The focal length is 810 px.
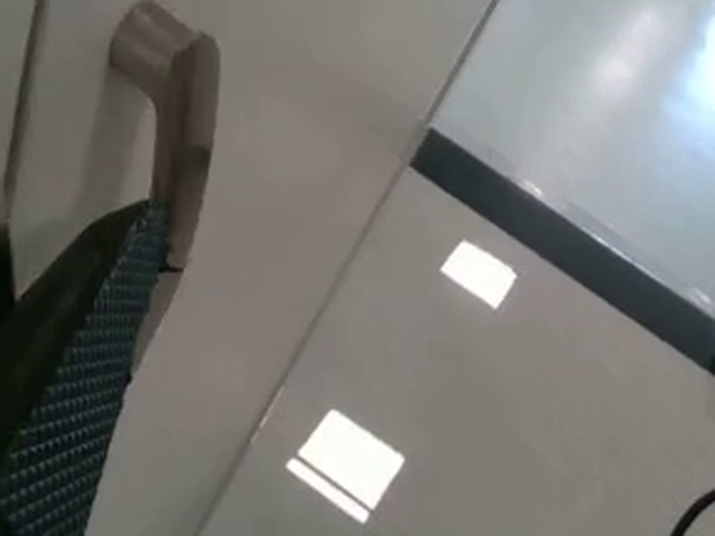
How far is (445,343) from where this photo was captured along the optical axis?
135.4cm

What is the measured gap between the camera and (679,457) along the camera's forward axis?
1.37 metres

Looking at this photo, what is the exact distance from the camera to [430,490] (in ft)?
3.71

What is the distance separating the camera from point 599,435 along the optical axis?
134.2 centimetres

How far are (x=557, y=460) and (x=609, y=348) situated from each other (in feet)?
1.13

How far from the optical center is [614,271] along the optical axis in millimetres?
1688

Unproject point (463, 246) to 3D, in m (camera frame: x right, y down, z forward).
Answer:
(0.204, -0.041, 1.567)

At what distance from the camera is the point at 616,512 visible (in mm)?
1221

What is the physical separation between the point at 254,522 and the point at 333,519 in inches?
4.12

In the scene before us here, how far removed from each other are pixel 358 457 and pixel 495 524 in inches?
8.39

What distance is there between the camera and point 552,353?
144.6 cm

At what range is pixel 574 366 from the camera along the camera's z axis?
4.752 ft

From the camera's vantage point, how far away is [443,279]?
4.824 ft

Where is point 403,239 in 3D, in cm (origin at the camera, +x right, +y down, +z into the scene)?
(8.5, -5.3, 150.7)

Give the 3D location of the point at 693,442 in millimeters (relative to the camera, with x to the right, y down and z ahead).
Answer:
(599, 312, 1412)
